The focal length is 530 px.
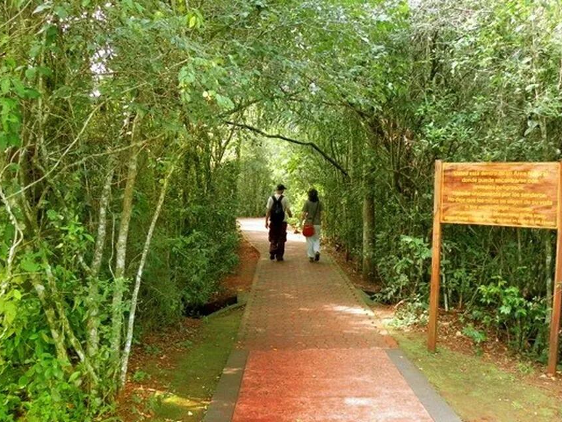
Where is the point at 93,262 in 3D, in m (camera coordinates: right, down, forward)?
(-1.53, 0.42, 4.32)

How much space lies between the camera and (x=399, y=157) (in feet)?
28.0

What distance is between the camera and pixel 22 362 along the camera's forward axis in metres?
3.91

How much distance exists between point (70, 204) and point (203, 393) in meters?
2.19

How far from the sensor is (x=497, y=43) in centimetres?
605

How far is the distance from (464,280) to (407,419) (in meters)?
3.25

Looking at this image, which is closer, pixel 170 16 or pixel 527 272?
pixel 170 16

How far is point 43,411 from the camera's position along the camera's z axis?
3597 millimetres

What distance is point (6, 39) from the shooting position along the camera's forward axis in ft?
11.3

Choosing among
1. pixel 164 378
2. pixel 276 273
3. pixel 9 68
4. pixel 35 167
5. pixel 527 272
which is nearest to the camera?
pixel 9 68

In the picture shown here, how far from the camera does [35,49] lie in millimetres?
3462

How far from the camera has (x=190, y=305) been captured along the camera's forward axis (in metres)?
8.24

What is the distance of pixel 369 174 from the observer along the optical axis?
32.8ft

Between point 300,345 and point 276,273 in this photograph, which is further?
point 276,273

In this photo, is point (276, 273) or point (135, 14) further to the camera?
point (276, 273)

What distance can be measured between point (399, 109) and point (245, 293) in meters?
4.17

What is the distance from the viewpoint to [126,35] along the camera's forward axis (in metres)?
3.78

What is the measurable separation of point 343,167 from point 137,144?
9.41m

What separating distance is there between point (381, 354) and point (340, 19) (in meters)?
3.80

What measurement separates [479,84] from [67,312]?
5.81 meters

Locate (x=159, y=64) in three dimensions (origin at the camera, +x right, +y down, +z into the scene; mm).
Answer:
(-919, -1112, 4008)

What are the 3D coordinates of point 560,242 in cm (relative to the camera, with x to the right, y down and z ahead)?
(288, 32, 544)

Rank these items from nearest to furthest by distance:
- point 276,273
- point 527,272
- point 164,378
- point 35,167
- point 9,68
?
point 9,68 < point 35,167 < point 164,378 < point 527,272 < point 276,273
